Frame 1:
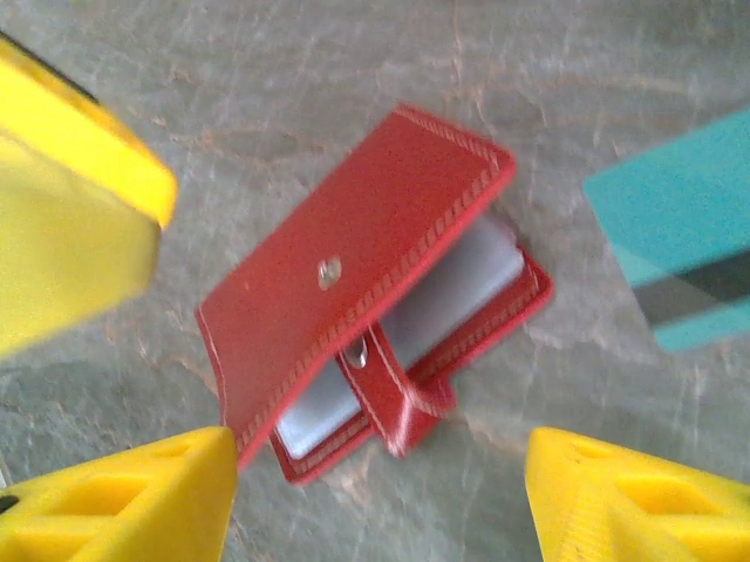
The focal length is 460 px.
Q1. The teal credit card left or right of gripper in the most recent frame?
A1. right

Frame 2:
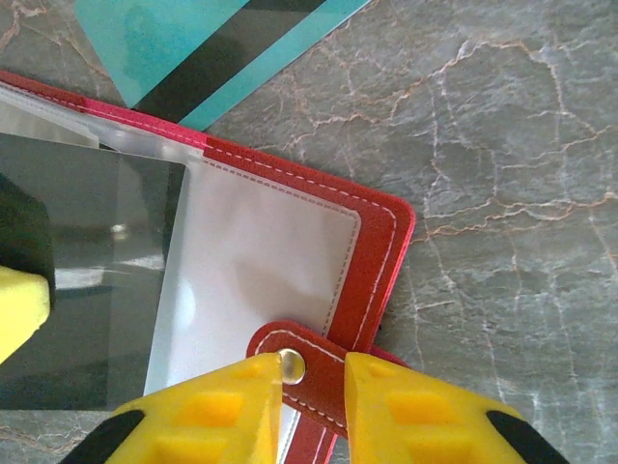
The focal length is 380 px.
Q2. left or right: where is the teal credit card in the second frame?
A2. left

